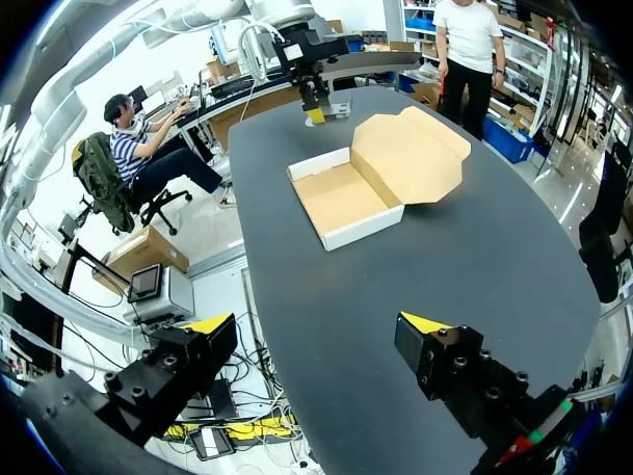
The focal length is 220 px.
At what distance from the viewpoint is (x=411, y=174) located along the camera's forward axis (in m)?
0.339

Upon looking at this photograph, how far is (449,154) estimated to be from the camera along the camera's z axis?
1.030ft

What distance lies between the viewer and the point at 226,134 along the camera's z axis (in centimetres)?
148.8

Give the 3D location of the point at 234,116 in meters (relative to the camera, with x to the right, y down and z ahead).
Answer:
(-0.617, -0.908, 1.383)

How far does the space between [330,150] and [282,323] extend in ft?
1.340

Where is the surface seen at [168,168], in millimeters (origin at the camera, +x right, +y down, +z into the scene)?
(-1027, -482, 1217)

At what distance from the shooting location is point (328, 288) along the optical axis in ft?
1.019

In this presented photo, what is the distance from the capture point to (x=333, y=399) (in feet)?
0.721

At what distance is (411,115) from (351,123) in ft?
0.769

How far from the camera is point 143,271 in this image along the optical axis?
91.6 centimetres

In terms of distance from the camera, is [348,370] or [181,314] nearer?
[348,370]

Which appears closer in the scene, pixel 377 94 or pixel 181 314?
pixel 377 94

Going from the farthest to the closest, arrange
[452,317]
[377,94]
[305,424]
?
1. [377,94]
2. [452,317]
3. [305,424]

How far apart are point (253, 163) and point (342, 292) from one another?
40.5 cm

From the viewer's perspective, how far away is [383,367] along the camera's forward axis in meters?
0.234

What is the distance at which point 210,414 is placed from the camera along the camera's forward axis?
67.7cm

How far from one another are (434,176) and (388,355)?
285mm

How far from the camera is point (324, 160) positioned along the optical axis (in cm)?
45.2

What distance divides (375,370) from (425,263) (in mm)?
175

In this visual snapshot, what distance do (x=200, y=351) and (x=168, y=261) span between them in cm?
135.4

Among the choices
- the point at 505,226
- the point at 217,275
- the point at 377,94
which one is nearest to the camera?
the point at 505,226

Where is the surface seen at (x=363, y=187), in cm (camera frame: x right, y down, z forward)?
(9.1, -9.8, 41.5)

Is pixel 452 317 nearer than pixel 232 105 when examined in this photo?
Yes
